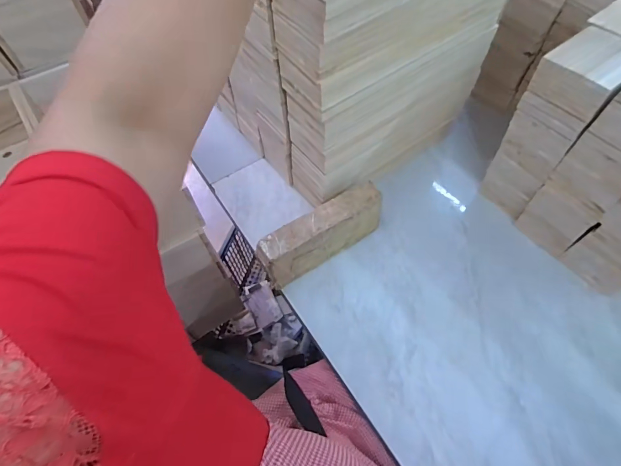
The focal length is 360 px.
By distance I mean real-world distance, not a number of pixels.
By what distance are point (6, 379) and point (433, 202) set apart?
2.141ft

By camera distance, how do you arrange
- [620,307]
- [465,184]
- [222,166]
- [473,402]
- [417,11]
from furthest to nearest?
[222,166]
[465,184]
[620,307]
[473,402]
[417,11]

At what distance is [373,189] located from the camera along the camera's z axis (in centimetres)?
58.0

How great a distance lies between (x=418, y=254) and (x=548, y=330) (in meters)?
0.226

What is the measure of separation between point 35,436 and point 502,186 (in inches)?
26.41

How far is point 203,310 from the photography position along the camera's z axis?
0.724 metres

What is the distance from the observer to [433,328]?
56.8cm

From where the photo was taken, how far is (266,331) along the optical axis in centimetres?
123.9

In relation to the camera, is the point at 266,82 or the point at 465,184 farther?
the point at 465,184

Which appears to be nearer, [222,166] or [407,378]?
[407,378]

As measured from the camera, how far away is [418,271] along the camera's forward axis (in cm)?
61.7

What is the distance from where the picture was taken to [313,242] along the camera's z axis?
1.811 ft

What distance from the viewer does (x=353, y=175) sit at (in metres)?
0.609

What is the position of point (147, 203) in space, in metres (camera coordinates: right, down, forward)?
(-0.088, -0.016, 0.200)

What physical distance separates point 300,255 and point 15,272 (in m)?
0.422

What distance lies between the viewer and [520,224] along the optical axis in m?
0.630

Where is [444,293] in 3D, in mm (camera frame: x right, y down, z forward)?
(222, 100, 594)

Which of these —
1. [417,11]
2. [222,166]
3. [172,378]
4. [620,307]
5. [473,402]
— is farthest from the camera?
[222,166]

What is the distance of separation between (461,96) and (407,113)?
0.159 metres

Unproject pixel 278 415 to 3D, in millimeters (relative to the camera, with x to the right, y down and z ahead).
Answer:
(-44, 254, 511)

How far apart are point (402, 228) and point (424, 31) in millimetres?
314

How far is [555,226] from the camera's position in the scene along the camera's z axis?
0.580 m
